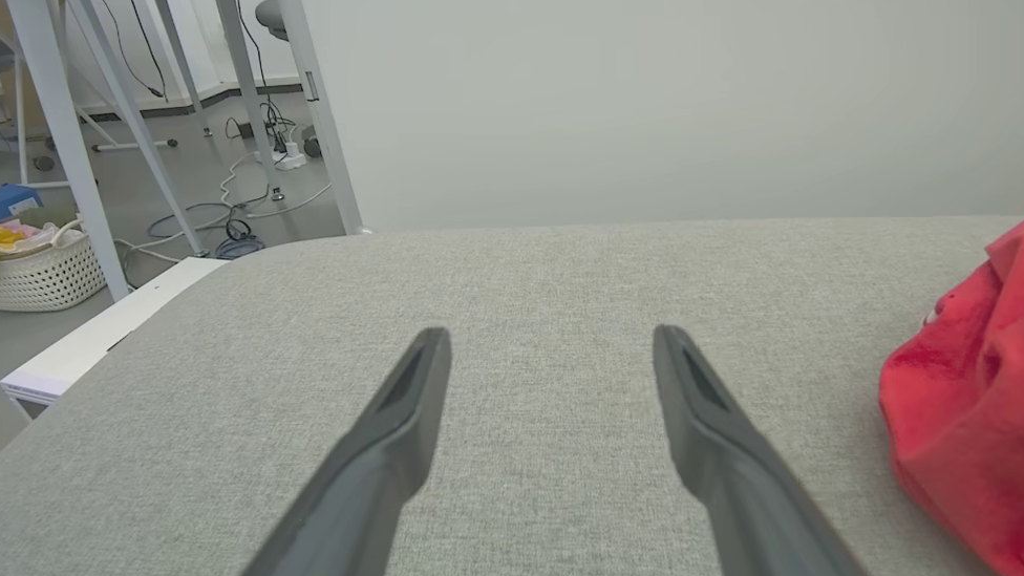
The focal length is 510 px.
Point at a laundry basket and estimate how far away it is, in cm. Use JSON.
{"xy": [42, 280], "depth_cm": 104.9}
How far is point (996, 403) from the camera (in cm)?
15.2
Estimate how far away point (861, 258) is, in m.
0.349
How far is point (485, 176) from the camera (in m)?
0.681
